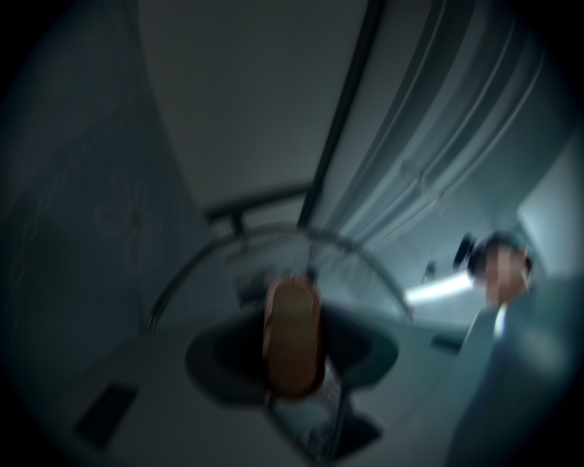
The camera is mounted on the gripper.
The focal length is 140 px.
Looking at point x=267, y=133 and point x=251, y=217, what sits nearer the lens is point x=267, y=133.
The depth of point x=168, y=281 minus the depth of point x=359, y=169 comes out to -29.4 in.
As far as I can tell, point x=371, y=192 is 44.0 in from the camera.
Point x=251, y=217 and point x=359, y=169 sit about 41.9 in from each other.
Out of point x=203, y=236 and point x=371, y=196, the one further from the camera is point x=371, y=196.
